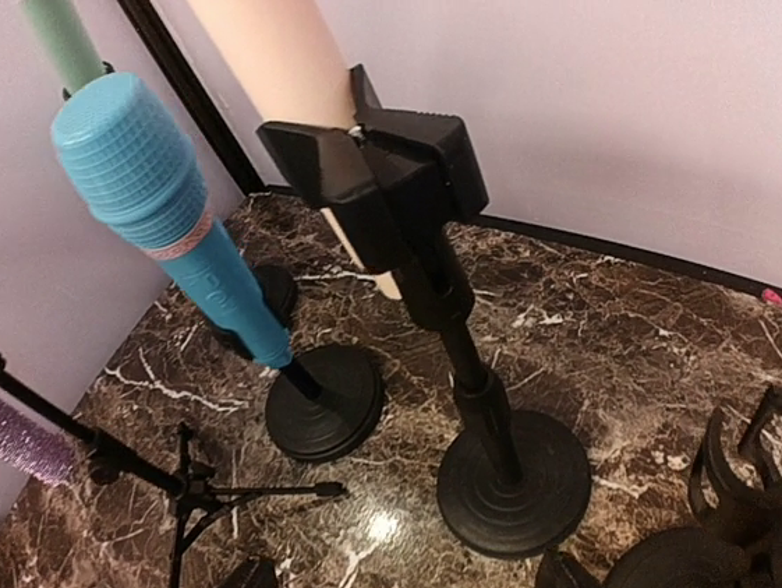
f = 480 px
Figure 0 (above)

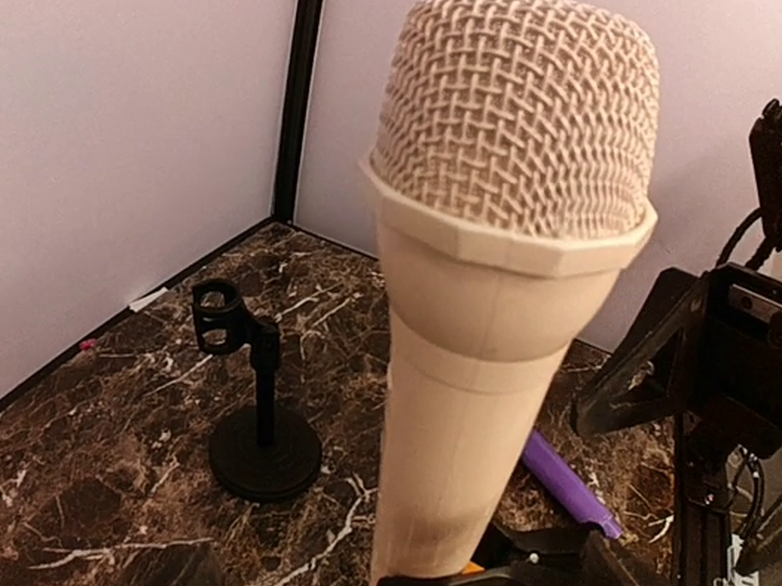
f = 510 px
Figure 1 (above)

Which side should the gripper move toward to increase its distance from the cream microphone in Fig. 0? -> Right.
